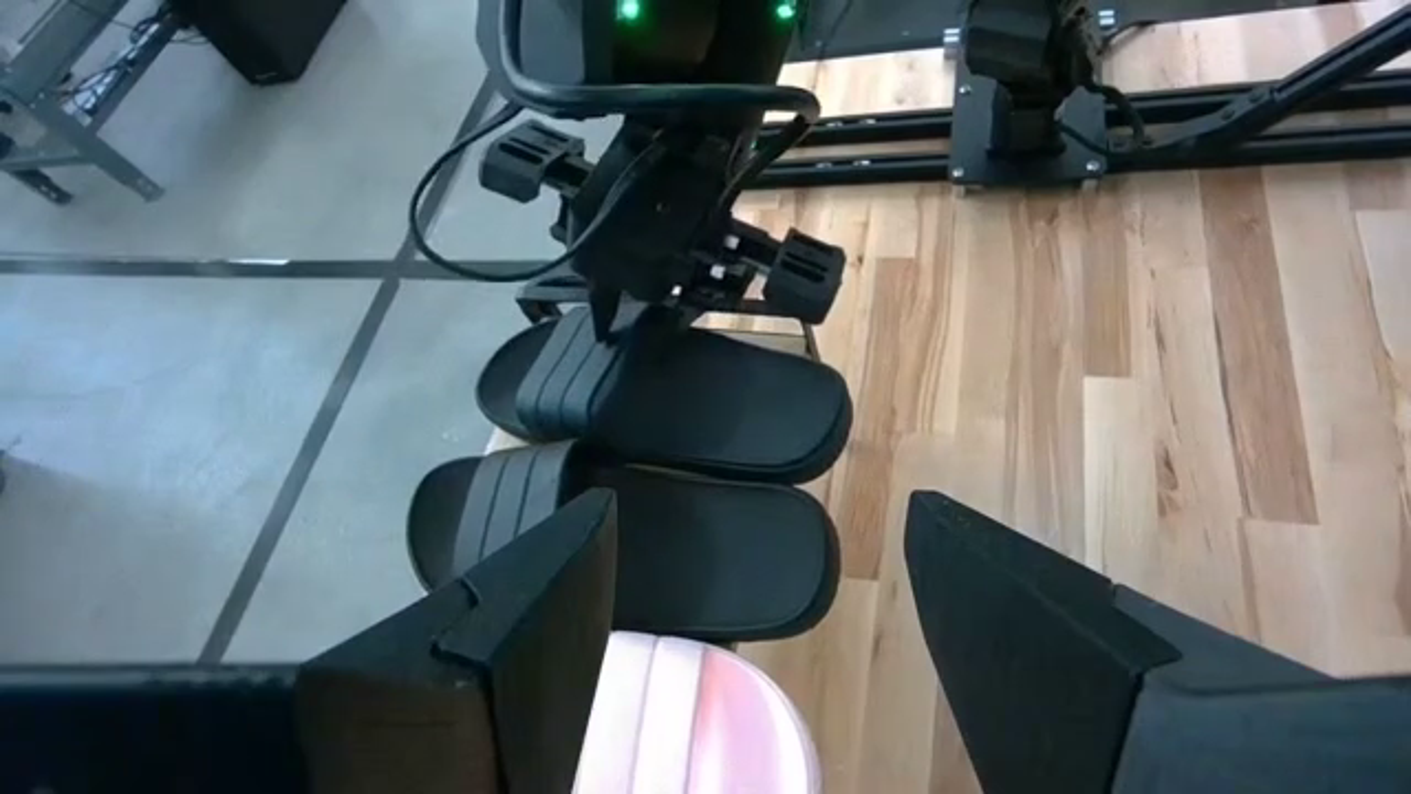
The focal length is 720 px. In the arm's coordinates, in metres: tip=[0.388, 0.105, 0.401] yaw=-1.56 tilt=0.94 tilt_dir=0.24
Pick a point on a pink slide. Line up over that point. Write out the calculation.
Pink slide: pixel (686, 706)
Spot straight below the gripper: (925, 766)
Offset right in the picture ≈ -0.091 m
Offset up in the picture ≈ 0.011 m
Picture right, in the arm's axes = (cos(yaw), sin(yaw)) = (cos(-1.56), sin(-1.56)) = (0.011, -1.000)
Picture up, in the arm's axes = (-sin(yaw), cos(yaw)) = (1.000, 0.011)
Move = offset right × picture right + offset up × picture up = -0.091 × (0.011, -1.000) + 0.011 × (1.000, 0.011) = (0.010, 0.091) m
Target = tip + move = (0.388, 0.105) + (0.010, 0.091) = (0.398, 0.196) m
Distance to move = √(0.010² + 0.091²) = 0.092 m
Lined up before moving (within 0.02 m)? 0.092 ≥ 0.02, so no
